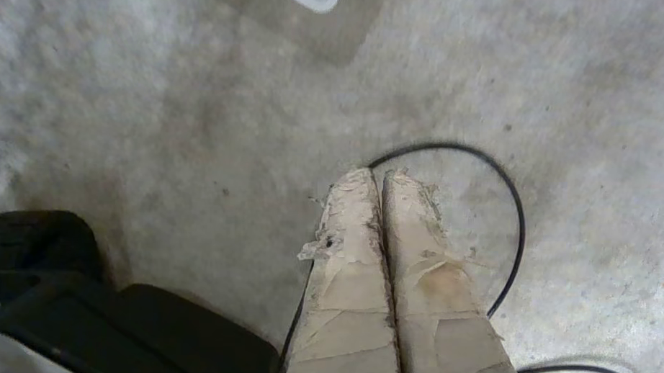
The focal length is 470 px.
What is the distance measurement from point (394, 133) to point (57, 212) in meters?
0.340

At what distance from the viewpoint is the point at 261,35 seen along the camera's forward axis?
44.2 centimetres

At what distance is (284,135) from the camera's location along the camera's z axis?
46.5 centimetres

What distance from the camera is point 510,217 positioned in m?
0.472

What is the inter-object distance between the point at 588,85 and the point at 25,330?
1.601 feet

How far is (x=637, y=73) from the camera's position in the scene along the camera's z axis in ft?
1.414

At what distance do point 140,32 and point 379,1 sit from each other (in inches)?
8.92

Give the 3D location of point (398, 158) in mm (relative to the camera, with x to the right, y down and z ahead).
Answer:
(66, -27, 464)

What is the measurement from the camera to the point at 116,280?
521 millimetres

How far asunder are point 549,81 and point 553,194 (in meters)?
0.111

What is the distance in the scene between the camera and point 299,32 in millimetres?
439

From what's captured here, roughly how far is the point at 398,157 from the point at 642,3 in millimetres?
256

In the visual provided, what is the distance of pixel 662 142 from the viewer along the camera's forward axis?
0.447 m

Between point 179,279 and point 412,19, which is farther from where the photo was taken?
point 179,279

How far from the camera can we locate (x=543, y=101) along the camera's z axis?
0.441 m

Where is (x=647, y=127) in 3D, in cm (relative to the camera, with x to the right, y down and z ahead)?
(30.6, -5.8, 44.4)

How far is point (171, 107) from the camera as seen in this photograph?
1.524 feet

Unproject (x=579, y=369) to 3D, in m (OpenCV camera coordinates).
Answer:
(0.285, 0.212, 0.514)

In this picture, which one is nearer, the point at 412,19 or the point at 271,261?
the point at 412,19

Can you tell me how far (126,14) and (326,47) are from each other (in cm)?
19.1
